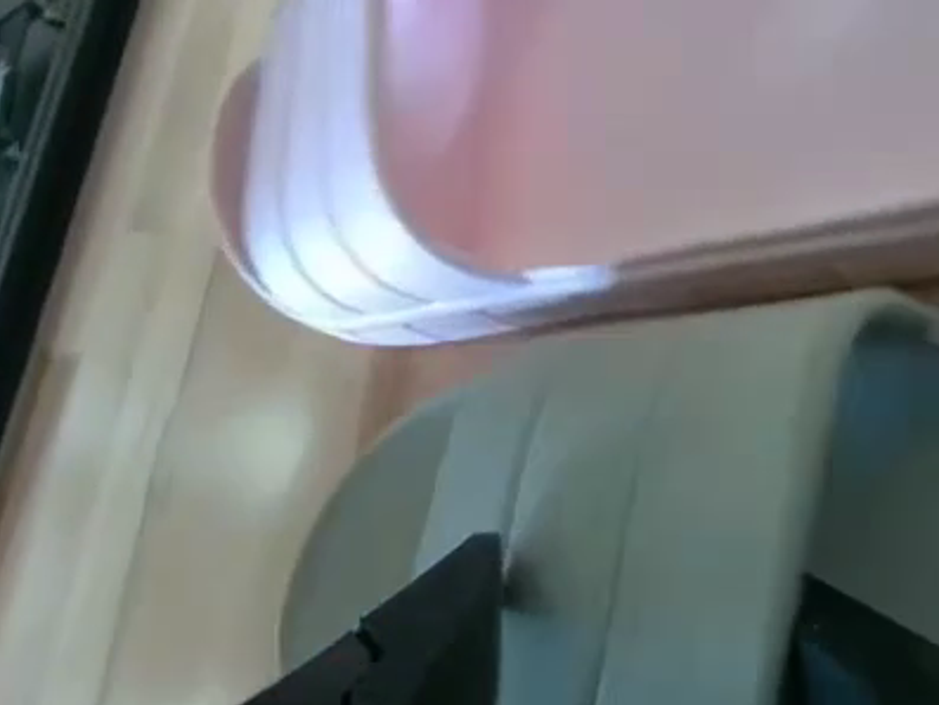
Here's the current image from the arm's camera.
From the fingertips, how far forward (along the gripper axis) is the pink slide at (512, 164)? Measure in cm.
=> 7.1
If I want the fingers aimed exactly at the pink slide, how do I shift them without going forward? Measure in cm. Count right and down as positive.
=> (-1.5, -5.3)
